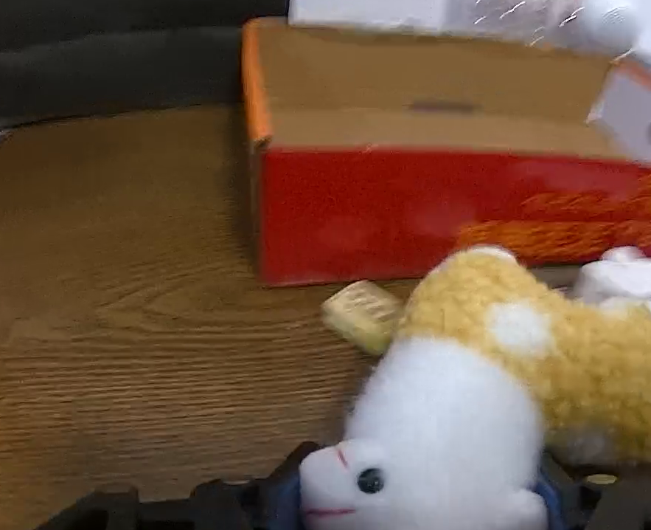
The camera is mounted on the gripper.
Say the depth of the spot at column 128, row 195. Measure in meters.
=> 0.306m from the camera.
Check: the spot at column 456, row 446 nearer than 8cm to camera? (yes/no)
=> no
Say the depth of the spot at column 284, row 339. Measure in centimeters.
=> Around 21.8cm.
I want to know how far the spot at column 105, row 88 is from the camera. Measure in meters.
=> It's about 0.400m away.
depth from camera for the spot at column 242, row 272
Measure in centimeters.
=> About 25.2cm.
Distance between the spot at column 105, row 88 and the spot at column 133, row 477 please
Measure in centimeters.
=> Somewhere around 33.4cm.
